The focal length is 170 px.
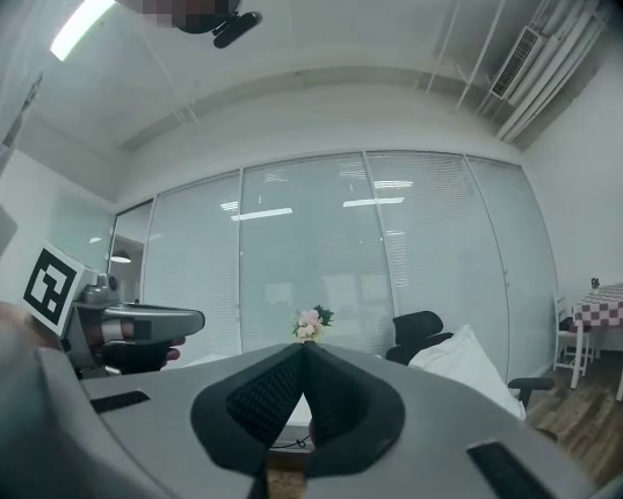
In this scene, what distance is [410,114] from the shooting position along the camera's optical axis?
1490 millimetres

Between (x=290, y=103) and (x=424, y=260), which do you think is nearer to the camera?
(x=424, y=260)

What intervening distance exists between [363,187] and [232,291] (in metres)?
1.27

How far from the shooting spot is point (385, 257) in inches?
45.91

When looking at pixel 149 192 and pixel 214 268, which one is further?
pixel 149 192

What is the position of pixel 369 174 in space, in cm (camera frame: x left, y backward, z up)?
(-47.3, -133.8, 60.8)

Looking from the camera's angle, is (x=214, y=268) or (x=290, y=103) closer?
(x=214, y=268)

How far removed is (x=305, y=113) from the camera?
1.58 m

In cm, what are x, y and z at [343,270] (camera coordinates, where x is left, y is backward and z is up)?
(-21.9, -116.6, -14.4)

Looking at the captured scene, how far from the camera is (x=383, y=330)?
3.455 feet

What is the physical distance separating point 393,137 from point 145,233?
268.9 centimetres

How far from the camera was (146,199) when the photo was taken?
1.53 m

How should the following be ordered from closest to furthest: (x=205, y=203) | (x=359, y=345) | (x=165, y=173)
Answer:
(x=359, y=345)
(x=205, y=203)
(x=165, y=173)

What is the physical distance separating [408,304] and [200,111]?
10.098 ft

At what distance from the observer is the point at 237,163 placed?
4.867ft

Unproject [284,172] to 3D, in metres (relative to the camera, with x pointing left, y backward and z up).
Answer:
(0.223, -1.414, 0.657)

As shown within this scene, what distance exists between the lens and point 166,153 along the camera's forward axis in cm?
168.8

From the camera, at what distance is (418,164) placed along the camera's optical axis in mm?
1347

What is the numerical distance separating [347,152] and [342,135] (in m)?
0.23

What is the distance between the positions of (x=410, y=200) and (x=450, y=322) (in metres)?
0.95

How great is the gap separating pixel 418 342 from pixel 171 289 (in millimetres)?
1884

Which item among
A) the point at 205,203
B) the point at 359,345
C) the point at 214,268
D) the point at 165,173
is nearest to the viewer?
the point at 359,345

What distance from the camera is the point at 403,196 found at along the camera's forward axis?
1275 mm
